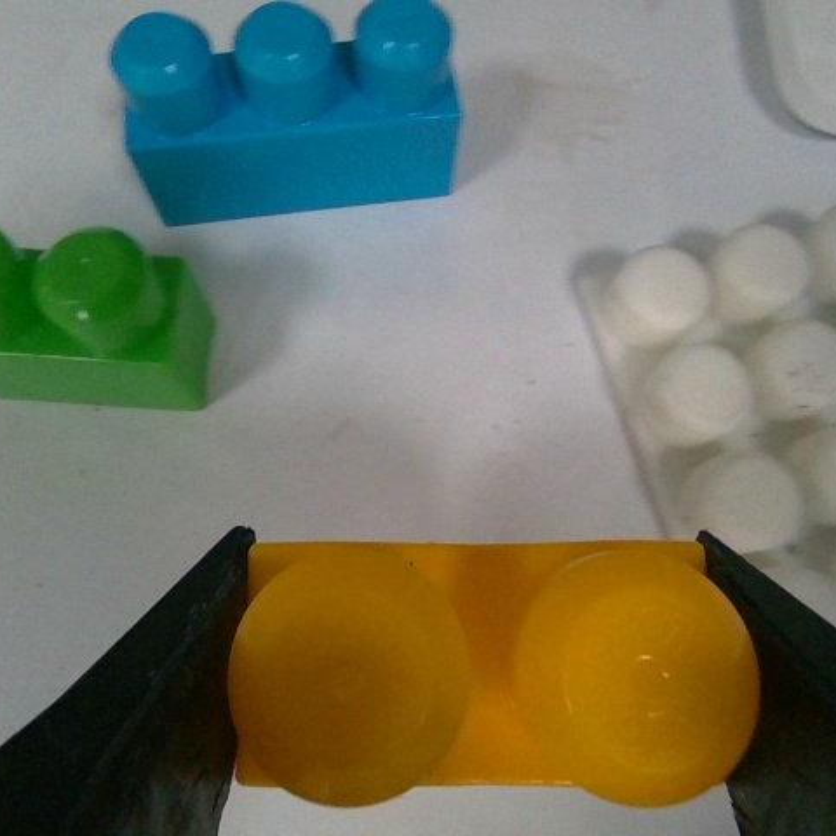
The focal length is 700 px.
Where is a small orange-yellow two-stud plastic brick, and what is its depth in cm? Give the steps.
Pixel: (396, 666)
Edge pixels: (229, 674), (758, 674)
Span in the image = 758 - 229 = 529 px
Actual span ≈ 5.6 cm
Depth = focal length × actual span / span in the image = 700 × 5.6 / 529 = 7.4 cm
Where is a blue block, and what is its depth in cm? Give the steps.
Pixel: (350, 122)
Edge pixels: (126, 124), (455, 87)
Span in the image = √((455 - 126)² + (124 - 87)²) = 331 px
Actual span ≈ 9.1 cm
Depth = focal length × actual span / span in the image = 700 × 9.1 / 331 = 19.2 cm
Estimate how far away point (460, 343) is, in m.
0.217
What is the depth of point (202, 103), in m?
0.182
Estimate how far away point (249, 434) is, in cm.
20.5
